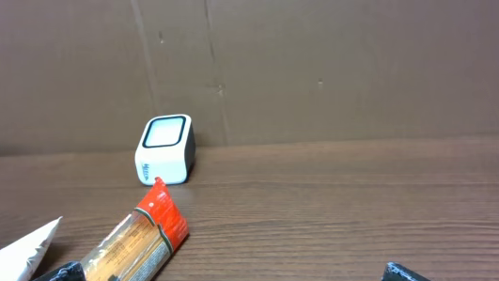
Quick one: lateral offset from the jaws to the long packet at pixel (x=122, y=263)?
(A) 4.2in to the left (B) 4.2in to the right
(A) 4.2in to the left
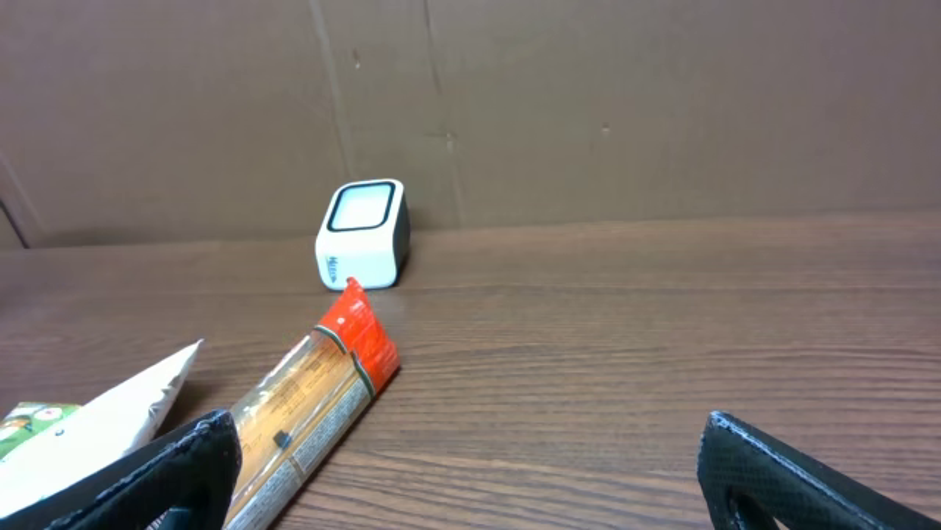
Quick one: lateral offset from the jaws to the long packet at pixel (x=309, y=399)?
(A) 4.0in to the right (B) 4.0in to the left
(B) 4.0in to the left
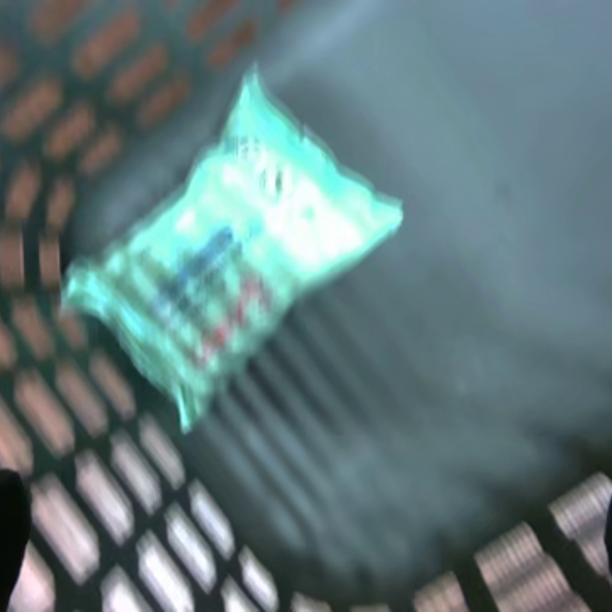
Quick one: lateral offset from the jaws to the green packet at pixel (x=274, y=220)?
0.5in to the left
